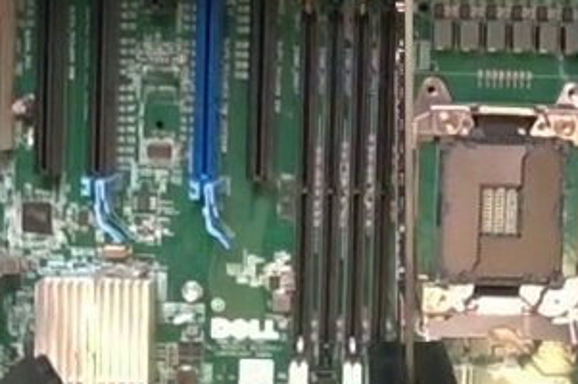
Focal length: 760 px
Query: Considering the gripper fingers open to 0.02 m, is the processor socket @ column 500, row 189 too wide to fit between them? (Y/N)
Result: Y
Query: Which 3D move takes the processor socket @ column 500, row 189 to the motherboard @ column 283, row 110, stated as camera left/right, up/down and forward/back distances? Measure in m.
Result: left: 0.086; up: 0.031; back: 0.002
